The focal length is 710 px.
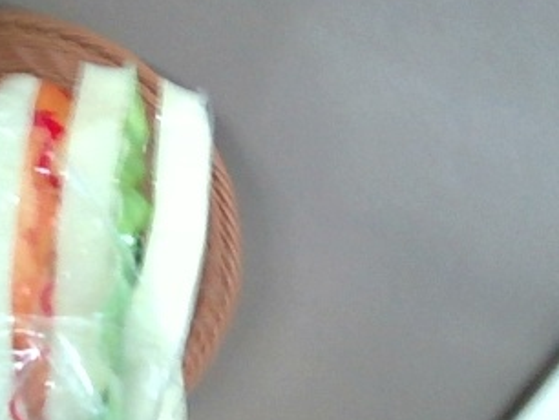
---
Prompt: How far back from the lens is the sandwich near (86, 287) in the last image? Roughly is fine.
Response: About 6 in.

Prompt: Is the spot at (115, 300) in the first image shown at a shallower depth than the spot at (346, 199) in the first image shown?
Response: Yes.

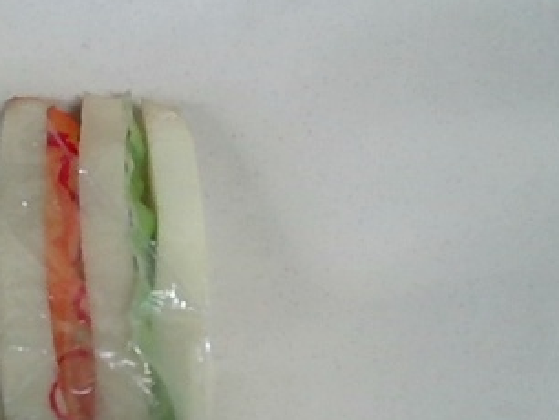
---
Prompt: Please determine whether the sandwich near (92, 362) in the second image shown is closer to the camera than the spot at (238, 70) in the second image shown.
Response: Yes.

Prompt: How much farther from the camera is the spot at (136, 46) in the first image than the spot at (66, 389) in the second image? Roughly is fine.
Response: 13 in.

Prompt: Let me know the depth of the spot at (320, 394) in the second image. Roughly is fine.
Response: About 9 in.

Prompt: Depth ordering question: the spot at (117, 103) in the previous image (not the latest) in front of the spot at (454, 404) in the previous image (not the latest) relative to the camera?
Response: Yes.

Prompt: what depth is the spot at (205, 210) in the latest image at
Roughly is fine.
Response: About 8 in.

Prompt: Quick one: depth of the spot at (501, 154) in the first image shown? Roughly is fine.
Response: About 20 in.

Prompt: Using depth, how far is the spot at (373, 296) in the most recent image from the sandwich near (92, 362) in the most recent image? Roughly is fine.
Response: About 4 in.

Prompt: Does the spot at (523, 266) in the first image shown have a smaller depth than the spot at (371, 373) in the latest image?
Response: No.

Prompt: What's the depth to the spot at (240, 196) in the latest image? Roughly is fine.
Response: About 8 in.

